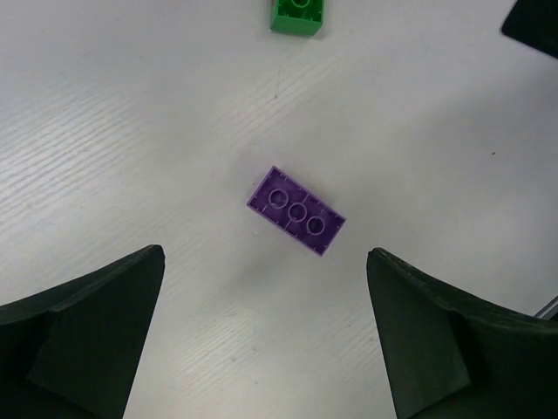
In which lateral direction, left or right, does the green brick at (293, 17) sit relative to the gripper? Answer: right
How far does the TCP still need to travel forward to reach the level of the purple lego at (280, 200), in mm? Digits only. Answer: 70
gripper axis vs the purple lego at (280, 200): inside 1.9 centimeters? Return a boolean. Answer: False
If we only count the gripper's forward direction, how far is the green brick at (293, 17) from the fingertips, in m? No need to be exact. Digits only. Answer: 0.16
